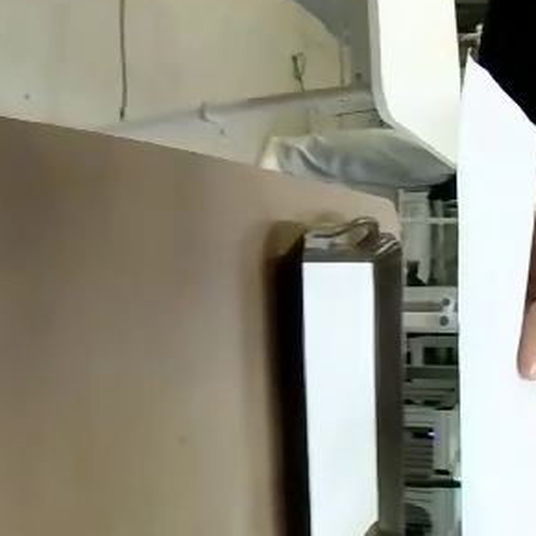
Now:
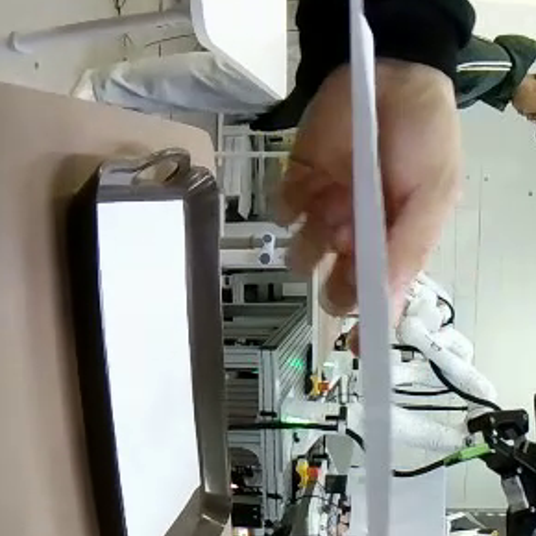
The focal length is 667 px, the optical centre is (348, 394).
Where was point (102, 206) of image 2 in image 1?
[306, 266]
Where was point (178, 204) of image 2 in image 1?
[368, 266]
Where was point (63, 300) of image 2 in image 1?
[270, 344]
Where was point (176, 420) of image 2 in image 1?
[359, 459]
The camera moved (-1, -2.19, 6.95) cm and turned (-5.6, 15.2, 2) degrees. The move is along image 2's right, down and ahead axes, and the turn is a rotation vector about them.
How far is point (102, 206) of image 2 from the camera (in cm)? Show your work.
In image 1: (306, 266)
Lens distortion: too large to triangulate
Depth ≈ 43.9 cm
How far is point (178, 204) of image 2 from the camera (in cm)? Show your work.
In image 1: (368, 266)
Lens distortion: too large to triangulate
Depth ≈ 59.4 cm
